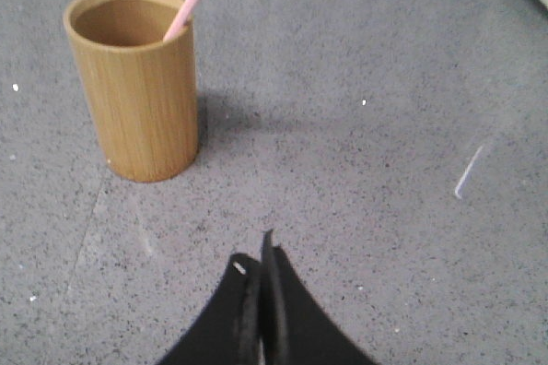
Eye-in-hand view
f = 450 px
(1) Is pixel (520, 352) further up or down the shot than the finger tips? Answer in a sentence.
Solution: In the shot, pixel (520, 352) appears further down.
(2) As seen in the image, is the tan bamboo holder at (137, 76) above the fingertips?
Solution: Yes.
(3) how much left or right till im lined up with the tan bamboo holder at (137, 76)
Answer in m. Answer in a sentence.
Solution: Seen from the wrist camera, the tan bamboo holder is offset from the fingertips by 0.075 meters to the left.
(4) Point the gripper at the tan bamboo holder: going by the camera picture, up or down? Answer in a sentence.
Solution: Aiming the end effector at the tan bamboo holder requires, in the camera image, a move up.
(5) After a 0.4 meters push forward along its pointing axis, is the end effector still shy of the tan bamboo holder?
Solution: no
